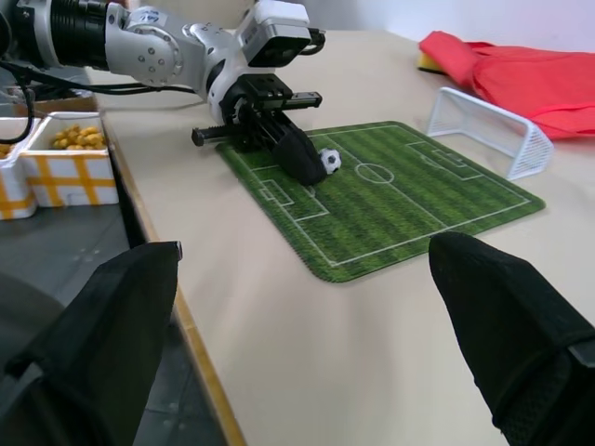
distance from camera to the surface at [133, 171], in cm? Reply in plain English.
Answer:
The camera's distance to the surface at [133, 171] comes out to 28.6 cm.
How far apart are the surface at [276, 102] and the surface at [561, 59] in real space, point to point, in cm? Reply in plain English.
Answer:
distance from the surface at [276, 102] to the surface at [561, 59] is roughly 49.7 cm
Please estimate how far the surface at [502, 50] lies from the surface at [133, 171]. Give it in cm. Reply in plain English.
Answer:
The vector from the surface at [502, 50] to the surface at [133, 171] has a length of 67.0 cm.
Please identify which of the surface at [572, 218] and the surface at [502, 50] is nearest the camera. Reply in plain English.
Answer:
The surface at [572, 218] and the surface at [502, 50] differ in depth, and the closer of them is the surface at [572, 218].
Can you tell me which is farther away, the surface at [276, 102] or the surface at [576, 137]? Reply in plain English.
Answer:
Checking the surface at [276, 102] against the surface at [576, 137], the farther from the camera turns out to be the surface at [576, 137].
